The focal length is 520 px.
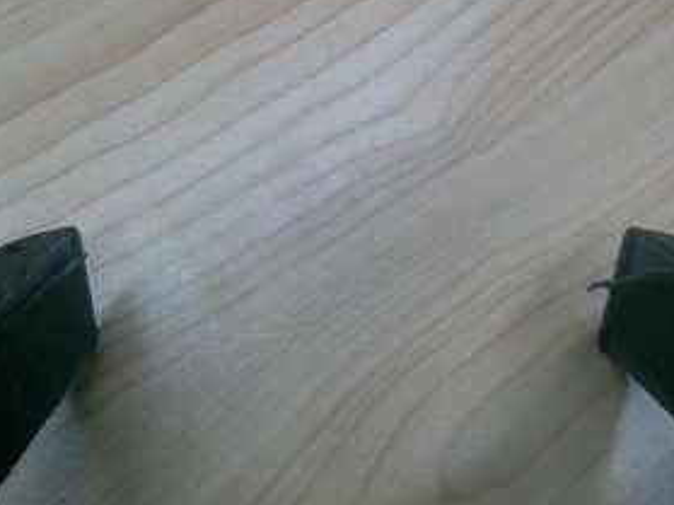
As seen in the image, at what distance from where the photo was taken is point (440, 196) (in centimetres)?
10.9

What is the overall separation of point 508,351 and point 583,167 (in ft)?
0.147

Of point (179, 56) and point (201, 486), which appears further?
point (179, 56)

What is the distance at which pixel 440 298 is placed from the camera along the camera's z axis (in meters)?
0.100

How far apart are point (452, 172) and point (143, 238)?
0.211 ft

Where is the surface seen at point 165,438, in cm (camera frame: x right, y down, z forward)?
(-2.9, 3.2, 8.7)

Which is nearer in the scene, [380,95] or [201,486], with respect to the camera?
[201,486]

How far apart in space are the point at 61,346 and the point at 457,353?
0.066m

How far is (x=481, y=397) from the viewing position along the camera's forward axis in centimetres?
9.4

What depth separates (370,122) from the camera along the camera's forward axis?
0.114 metres

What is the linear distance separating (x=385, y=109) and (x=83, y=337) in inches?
3.00

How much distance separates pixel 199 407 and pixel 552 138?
0.091 meters

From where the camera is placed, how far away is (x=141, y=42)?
4.65 inches

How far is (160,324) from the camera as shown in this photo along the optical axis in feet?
0.309

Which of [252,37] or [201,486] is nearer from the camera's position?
[201,486]

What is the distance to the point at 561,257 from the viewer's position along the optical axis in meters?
0.105

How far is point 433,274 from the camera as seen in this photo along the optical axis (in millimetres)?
102

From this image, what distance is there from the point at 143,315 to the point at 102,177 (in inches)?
1.23

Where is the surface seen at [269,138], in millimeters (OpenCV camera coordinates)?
(-14, -24, 111)

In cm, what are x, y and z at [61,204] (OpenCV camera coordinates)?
(-5.5, -1.0, 10.1)

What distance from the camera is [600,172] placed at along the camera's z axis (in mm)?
114
